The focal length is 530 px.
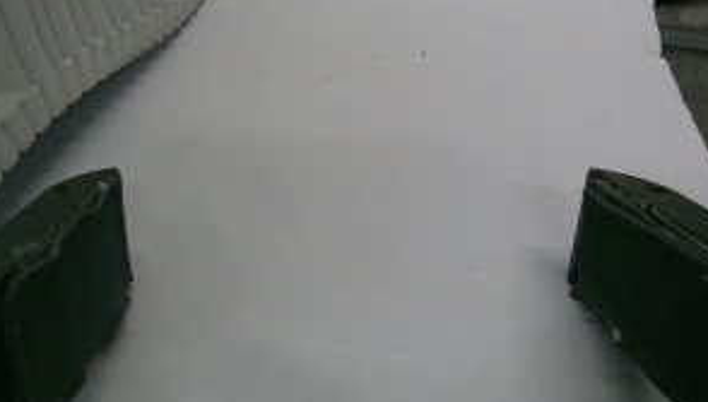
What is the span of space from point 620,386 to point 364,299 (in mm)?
44

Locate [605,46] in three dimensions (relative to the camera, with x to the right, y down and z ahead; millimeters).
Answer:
(71, -44, 153)

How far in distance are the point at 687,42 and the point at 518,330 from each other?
4.591ft

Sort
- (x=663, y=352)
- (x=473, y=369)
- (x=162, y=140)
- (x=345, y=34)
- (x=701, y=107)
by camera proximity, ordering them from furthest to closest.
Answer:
(x=701, y=107), (x=345, y=34), (x=162, y=140), (x=473, y=369), (x=663, y=352)

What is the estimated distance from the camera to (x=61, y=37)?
94 mm

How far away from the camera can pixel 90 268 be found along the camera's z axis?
7.1 centimetres

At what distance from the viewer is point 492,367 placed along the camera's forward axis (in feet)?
0.319

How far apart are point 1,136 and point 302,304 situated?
6.3cm

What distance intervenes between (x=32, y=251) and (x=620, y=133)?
12.8 cm

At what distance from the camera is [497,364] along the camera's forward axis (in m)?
0.098

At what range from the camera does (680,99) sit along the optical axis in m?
0.141

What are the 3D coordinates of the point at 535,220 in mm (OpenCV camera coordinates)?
(38, 4, 116)

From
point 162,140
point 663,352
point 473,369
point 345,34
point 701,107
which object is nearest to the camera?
point 663,352

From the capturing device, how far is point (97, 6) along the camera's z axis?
0.102 metres

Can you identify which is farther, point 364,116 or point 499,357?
point 364,116

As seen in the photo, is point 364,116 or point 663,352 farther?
point 364,116

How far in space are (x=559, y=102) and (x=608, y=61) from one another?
0.080ft

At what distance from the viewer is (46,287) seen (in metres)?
0.061

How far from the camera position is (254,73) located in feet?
0.451

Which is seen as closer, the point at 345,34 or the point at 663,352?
the point at 663,352

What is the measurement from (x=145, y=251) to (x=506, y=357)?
7.2 centimetres

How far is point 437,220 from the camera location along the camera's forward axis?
114 millimetres

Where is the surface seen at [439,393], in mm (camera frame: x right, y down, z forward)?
(14, 33, 94)
